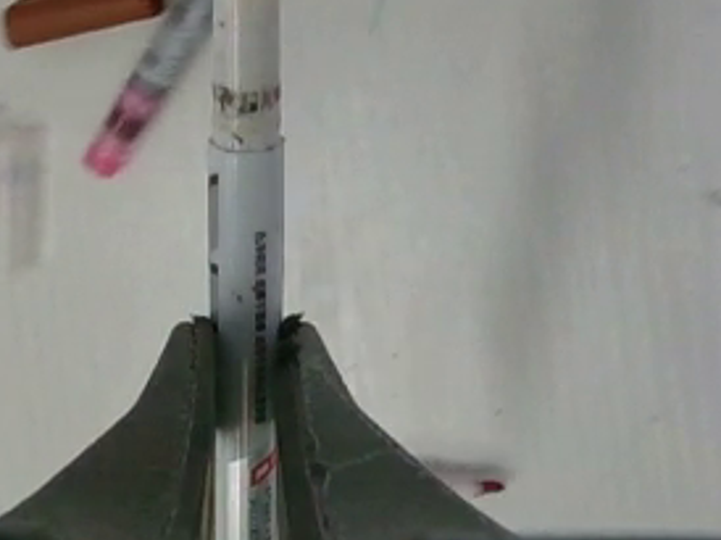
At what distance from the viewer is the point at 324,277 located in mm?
249

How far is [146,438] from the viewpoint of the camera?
9.8cm

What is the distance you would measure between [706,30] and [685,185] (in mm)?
32

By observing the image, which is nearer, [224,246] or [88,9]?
[224,246]

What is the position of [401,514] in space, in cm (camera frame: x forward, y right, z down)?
(8.1, 0.3, 1.9)

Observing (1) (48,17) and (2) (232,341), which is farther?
(1) (48,17)

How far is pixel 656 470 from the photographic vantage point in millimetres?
238

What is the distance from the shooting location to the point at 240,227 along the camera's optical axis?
0.419 feet

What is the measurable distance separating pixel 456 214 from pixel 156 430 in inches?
5.76

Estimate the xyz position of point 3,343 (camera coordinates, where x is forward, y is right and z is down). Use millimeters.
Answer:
(280, -100, 21)

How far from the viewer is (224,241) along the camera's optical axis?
129mm

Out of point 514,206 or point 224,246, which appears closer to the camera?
point 224,246

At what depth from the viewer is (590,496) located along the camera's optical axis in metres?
0.244

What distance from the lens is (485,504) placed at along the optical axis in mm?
251

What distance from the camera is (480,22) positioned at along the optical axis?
0.226 metres

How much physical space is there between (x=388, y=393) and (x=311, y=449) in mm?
156

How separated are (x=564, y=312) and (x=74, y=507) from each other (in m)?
0.169

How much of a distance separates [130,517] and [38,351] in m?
0.211

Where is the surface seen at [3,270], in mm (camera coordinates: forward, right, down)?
(275, -98, 0)

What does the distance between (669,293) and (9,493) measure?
7.43 inches

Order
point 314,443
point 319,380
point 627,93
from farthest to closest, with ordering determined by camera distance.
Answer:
point 627,93 > point 319,380 > point 314,443

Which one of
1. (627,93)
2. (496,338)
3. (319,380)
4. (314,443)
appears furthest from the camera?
(496,338)

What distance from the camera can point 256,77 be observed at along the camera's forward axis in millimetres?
122
